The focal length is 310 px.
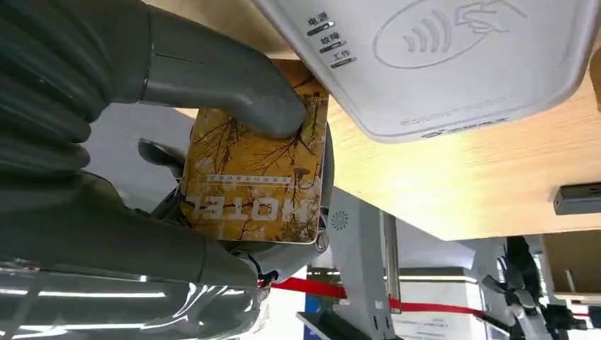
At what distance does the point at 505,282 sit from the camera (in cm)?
153.0

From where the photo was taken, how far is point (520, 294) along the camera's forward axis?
57.20 inches
